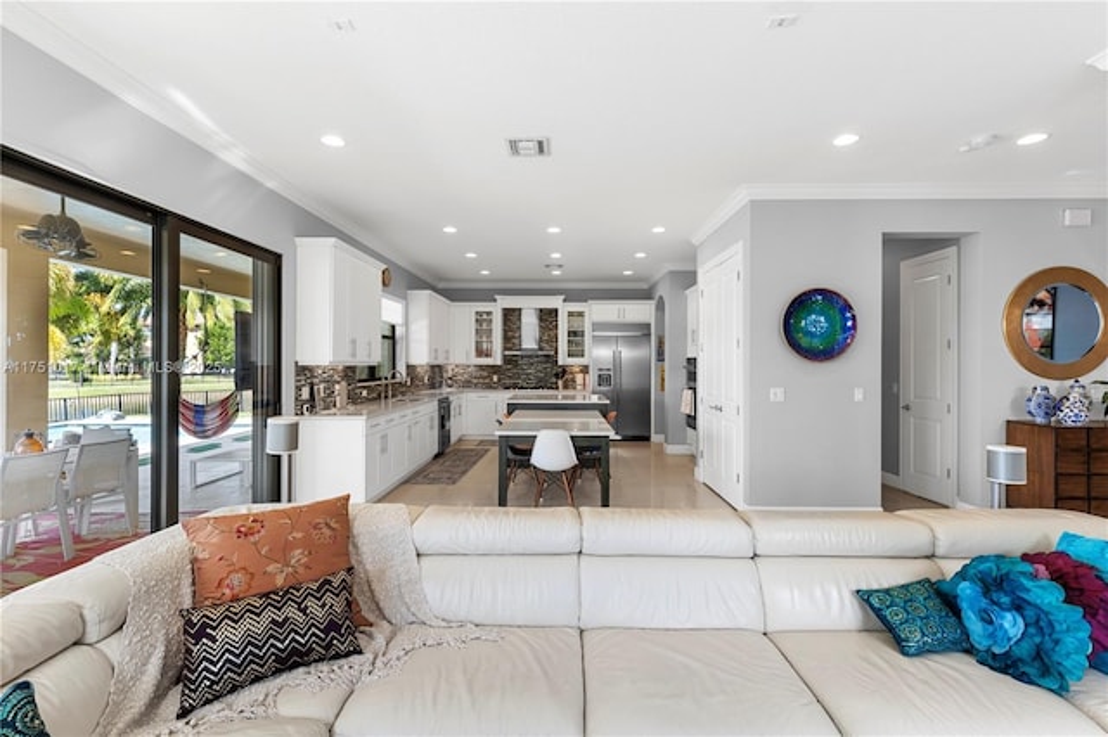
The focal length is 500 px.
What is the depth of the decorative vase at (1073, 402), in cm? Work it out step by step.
Edges: (1074, 380), (1074, 426)
True size ~ 35.5 cm
Size in pixels = 426 - 380 = 46 px
Depth = focal length * true size / size in pixels = 500 * 35.5 / 46 = 385.9 cm
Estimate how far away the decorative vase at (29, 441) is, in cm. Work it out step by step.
Edges: (13, 446), (46, 446)
True size ~ 15.0 cm
Size in pixels = 46 - 13 = 33 px
Depth = focal length * true size / size in pixels = 500 * 15.0 / 33 = 227.3 cm
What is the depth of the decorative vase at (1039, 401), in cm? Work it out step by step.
Edges: (1041, 384), (1041, 423)
True size ~ 30.8 cm
Size in pixels = 423 - 384 = 39 px
Depth = focal length * true size / size in pixels = 500 * 30.8 / 39 = 394.9 cm
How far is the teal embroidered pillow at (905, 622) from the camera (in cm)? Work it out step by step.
Edges: (855, 591), (968, 651)
True size ~ 43.1 cm
Size in pixels = sqrt((968 - 855)**2 + (651 - 591)**2) = 128 px
Depth = focal length * true size / size in pixels = 500 * 43.1 / 128 = 168.4 cm
